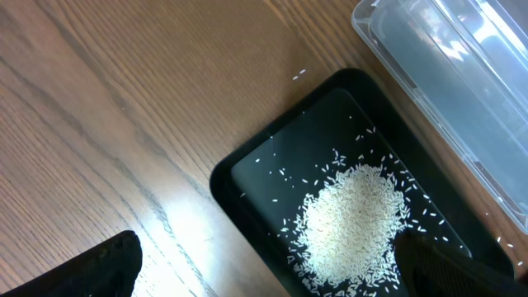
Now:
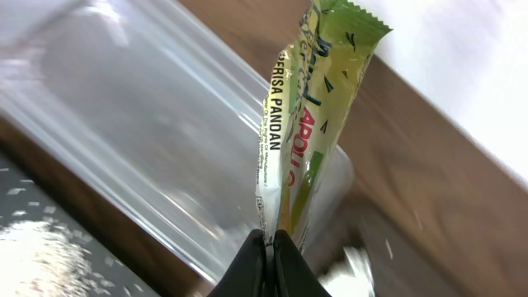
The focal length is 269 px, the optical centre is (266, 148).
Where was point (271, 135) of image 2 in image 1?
out of view
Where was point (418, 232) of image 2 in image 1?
out of view
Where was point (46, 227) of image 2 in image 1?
[380, 172]
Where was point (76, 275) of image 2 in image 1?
[399, 218]
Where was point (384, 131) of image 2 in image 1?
out of view
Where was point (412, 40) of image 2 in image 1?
out of view
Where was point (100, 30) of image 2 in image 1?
out of view
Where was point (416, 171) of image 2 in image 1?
out of view
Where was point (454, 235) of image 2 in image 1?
out of view
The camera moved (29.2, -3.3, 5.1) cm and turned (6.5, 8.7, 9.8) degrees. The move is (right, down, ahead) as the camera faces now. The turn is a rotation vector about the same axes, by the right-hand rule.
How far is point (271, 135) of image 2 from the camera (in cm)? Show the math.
Same point in image 1: out of view, so can't triangulate
Depth by eye ≈ 8.9 cm
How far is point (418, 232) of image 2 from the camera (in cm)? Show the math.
Same point in image 1: out of view, so can't triangulate
Depth by eye ≈ 31.7 cm
